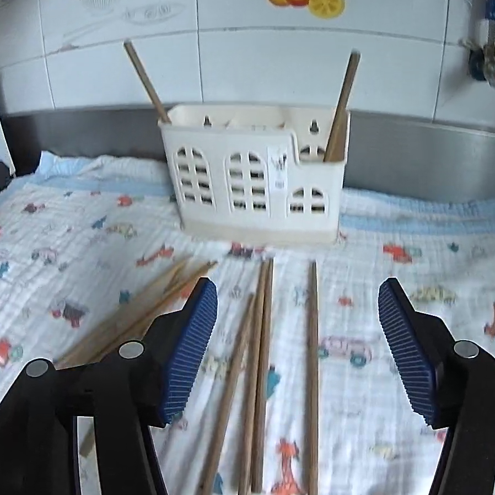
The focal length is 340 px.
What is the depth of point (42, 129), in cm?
51.9
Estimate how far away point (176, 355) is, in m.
0.07
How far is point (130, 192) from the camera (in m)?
0.47
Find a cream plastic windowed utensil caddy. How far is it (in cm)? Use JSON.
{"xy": [251, 176], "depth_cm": 33.6}
